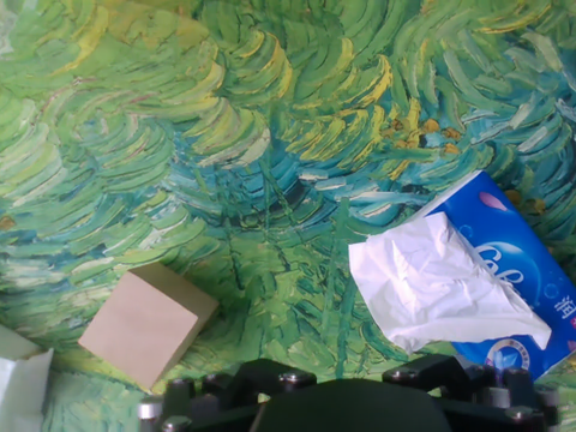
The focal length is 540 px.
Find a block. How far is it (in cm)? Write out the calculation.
Pixel: (156, 311)
Edge pixels: (117, 368), (180, 276)
Apparent size = √((180 - 117)² + (368 - 276)²) = 112 px
Real size ≈ 7.6 cm
Distance = focal length × real size / apparent size = 540 × 7.6 / 112 = 36.6 cm
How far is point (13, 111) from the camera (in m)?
0.426
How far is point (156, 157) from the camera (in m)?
0.428
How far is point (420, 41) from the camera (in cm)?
43.2
